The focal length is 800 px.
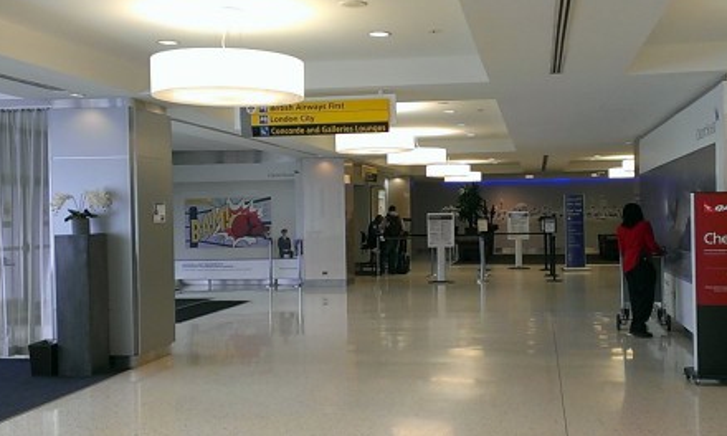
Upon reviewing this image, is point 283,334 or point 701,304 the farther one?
point 283,334

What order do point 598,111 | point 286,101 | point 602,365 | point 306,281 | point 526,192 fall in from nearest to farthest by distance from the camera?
point 286,101 → point 602,365 → point 598,111 → point 306,281 → point 526,192

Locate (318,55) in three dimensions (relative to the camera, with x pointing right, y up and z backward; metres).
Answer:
(-0.51, 1.86, -9.18)

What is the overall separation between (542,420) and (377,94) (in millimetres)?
4800

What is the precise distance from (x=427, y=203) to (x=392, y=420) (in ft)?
94.2

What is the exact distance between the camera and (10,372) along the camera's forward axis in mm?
9634

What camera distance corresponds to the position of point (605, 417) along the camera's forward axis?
6.54 m

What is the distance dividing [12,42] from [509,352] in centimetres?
632

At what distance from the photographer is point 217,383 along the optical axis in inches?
333

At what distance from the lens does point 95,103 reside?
979 cm

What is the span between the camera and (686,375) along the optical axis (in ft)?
26.0

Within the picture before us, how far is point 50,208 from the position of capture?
10.1m

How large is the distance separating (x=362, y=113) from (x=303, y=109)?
86cm

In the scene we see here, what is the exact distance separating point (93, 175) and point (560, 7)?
6.31m

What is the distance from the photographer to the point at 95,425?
6.97m

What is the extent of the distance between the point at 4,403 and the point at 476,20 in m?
5.77

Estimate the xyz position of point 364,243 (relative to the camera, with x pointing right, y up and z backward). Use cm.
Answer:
(4, -75, -2335)

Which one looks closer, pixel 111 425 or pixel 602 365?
pixel 111 425

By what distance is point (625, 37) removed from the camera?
22.1ft

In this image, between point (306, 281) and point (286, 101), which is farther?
point (306, 281)

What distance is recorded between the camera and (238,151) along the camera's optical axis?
20.7 m

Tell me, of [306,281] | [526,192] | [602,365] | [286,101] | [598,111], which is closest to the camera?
[286,101]

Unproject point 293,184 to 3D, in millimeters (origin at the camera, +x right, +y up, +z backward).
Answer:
(-1810, 880, -20882)
